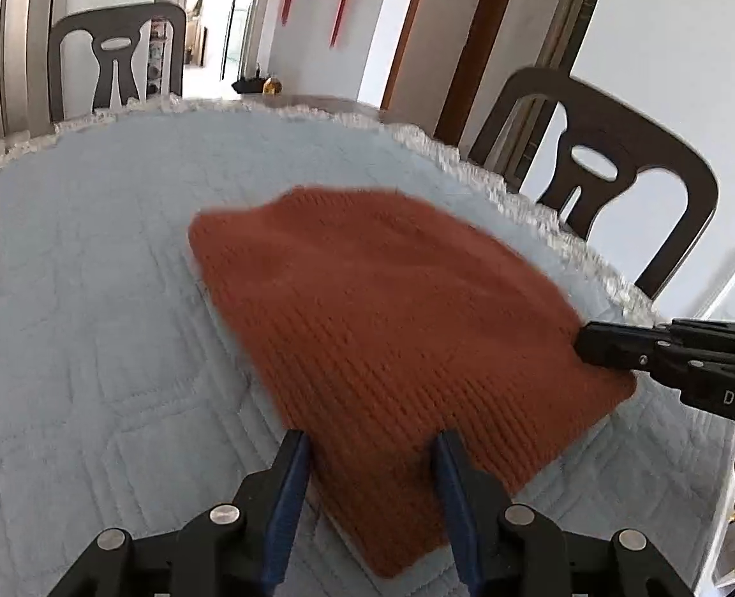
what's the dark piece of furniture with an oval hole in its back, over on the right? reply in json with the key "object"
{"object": "chair"}
Would you say the folded rust-orange knit garment near (381, 339) or the spot at pixel (601, 562) is farther from the camera?
folded rust-orange knit garment near (381, 339)
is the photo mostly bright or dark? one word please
bright
Work out how far the spot at pixel (276, 427) is from the camera's viewpoint. Use cm. Leave out the unit.
15.4
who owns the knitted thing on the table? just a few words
can't tell from the photo
